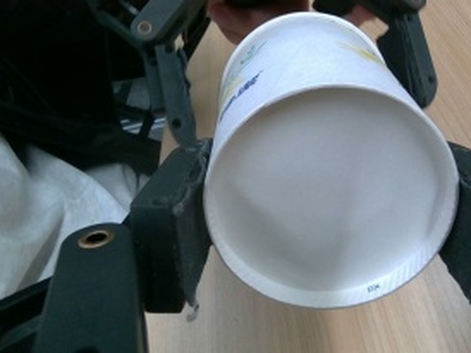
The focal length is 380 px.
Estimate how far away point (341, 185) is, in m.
0.074
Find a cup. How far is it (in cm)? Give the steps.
Pixel: (329, 198)
Opposite edges: (215, 244), (409, 96)
Apparent size = sqrt((409 - 215)^2 + (244 - 96)^2) = 244 px
Physical size ≈ 4.8 cm
Distance from the camera = focal length * physical size / apparent size = 380 * 4.8 / 244 = 7.5 cm
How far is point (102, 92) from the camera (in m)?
0.352
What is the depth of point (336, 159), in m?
0.072
